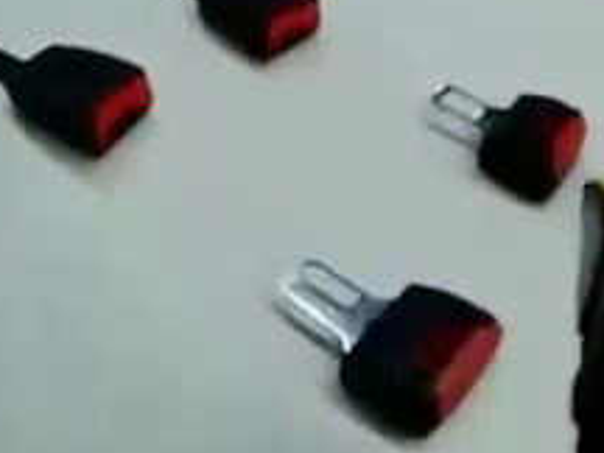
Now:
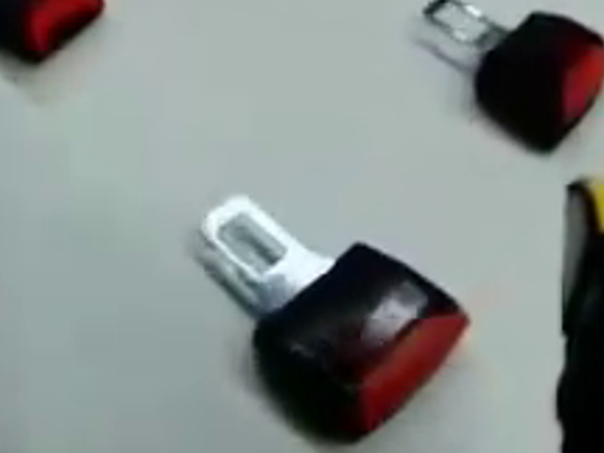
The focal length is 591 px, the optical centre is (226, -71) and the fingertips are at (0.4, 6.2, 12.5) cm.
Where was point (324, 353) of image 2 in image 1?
[397, 368]
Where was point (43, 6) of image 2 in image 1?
[104, 107]
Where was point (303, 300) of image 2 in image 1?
[373, 332]
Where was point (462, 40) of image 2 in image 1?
[465, 121]
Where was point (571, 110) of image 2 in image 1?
[559, 171]
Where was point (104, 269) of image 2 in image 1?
[196, 326]
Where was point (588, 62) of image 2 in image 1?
[569, 131]
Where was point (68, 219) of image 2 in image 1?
[155, 287]
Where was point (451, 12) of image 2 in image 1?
[454, 98]
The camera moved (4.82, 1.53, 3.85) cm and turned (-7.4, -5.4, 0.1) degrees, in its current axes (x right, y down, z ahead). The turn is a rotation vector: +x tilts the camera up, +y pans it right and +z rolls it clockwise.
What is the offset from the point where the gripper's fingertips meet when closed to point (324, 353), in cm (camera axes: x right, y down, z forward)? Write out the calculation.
Match in image 1: (397, 368)
Lens distortion: too large to triangulate
Depth: about 12.3 cm
Right of the camera: about 2.5 cm
Down from the camera: about 11.0 cm
From the fingertips = (right, down, depth) - fingertips = (2.5, 11.0, 12.3) - (0.4, 6.2, 12.5) = (2.1, 4.8, -0.2) cm
Between the fingers? no
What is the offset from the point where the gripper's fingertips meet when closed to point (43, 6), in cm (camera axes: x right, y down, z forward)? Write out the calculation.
Match in image 1: (104, 107)
Lens distortion: small
Without the rotation = (104, 107) rotated by (7.4, 5.4, -0.1) degrees = (164, 25)
Shift in x = 164 - 43 = 121 px
Pixels from centre = 164 - 226 = -62 px
Depth = (focal length * move right - pixels from centre * move ahead) / shift = (591 * 4.82 - (-62) * 3.85) / 121 = (2848.62 - (-238.7)) / 121 = 3087.32 / 121 = 25.5 cm
Right of the camera: about -8.2 cm
Down from the camera: about 3.5 cm
From the fingertips = (right, down, depth) - fingertips = (-8.2, 3.5, 25.5) - (0.4, 6.2, 12.5) = (-8.6, -2.7, 13.0) cm
Between the fingers? no
